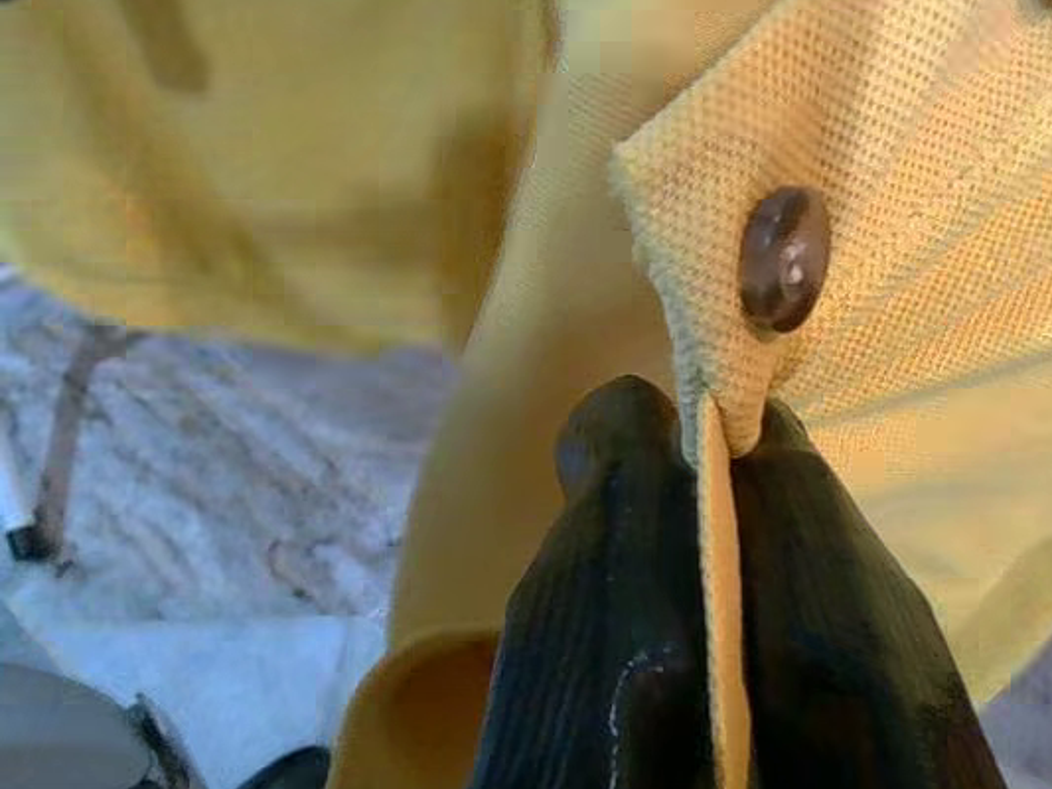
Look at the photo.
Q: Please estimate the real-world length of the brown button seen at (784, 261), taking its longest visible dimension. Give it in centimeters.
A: 1.2 centimeters.
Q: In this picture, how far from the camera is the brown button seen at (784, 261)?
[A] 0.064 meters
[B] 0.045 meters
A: A
